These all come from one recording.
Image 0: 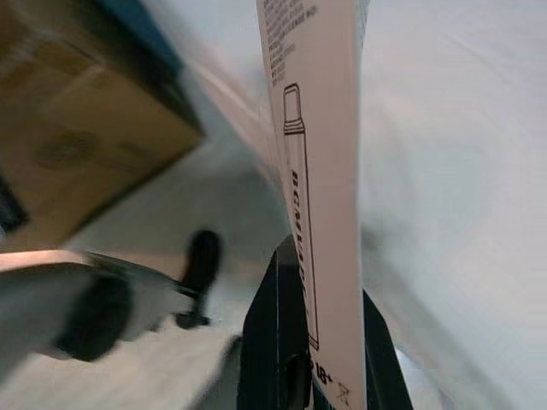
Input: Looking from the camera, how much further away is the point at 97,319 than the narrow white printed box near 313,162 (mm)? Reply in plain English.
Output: The depth of the point at 97,319 exceeds that of the narrow white printed box near 313,162 by 302 millimeters.
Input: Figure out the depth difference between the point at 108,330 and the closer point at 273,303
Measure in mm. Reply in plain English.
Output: The difference in camera distance, the point at 108,330 minus the point at 273,303, is 298 millimeters.
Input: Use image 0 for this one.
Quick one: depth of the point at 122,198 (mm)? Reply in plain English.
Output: Seen from the camera, the point at 122,198 lies at a depth of 847 millimeters.
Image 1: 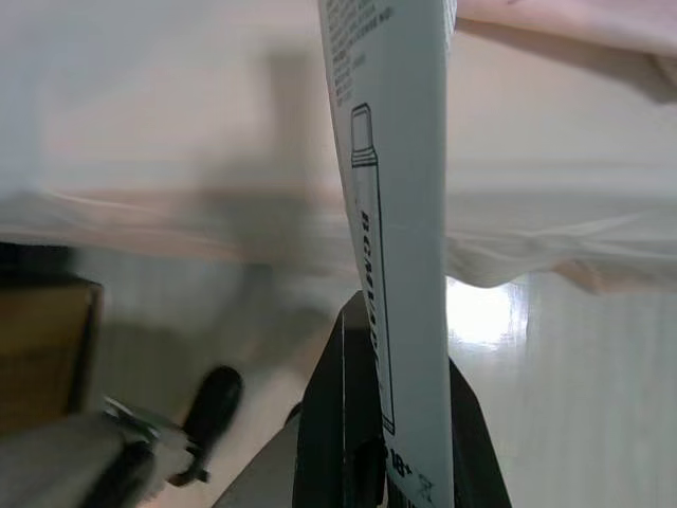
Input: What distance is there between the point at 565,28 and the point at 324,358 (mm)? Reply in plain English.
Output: Measured in 3D, the distance from the point at 565,28 to the point at 324,358 is 178 millimeters.
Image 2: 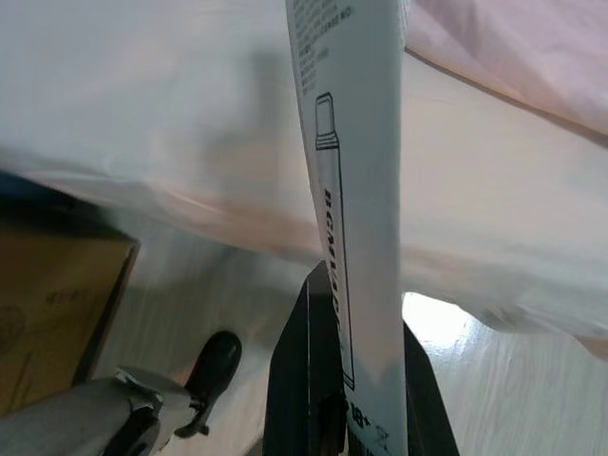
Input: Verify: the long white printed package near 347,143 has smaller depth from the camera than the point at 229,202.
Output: Yes
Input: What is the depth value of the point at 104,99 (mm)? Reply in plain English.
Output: The point at 104,99 appears at a camera distance of 238 millimeters.
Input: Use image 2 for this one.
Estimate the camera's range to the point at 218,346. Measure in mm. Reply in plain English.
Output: From the lens, the point at 218,346 is about 651 millimeters away.
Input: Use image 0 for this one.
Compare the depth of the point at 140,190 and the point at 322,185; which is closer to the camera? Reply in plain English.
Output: Looking at the point at 140,190 and the point at 322,185, what sits nearer the lens is the point at 322,185.
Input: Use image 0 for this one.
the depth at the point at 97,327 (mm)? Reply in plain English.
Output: The range from the camera to the point at 97,327 is 362 millimeters.
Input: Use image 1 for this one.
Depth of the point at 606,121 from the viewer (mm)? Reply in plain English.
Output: The point at 606,121 appears at a camera distance of 182 millimeters.
